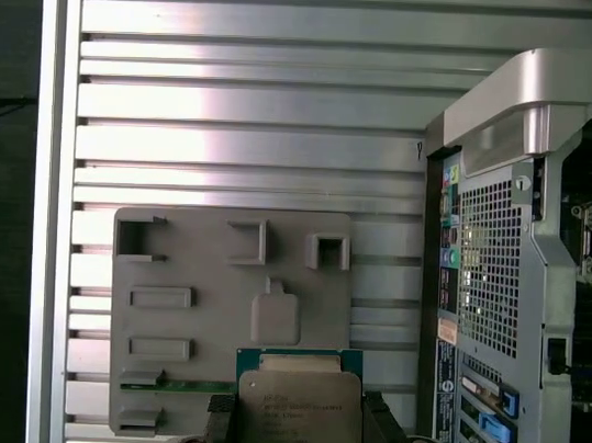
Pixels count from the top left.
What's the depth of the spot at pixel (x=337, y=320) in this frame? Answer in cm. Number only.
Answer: 39.7
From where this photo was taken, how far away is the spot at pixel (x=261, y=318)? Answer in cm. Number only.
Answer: 25.5
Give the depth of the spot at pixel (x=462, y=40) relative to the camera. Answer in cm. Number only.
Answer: 42.3
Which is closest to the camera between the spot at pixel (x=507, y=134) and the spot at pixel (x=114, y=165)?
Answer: spot at pixel (x=507, y=134)
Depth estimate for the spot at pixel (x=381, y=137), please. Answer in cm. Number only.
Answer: 41.4
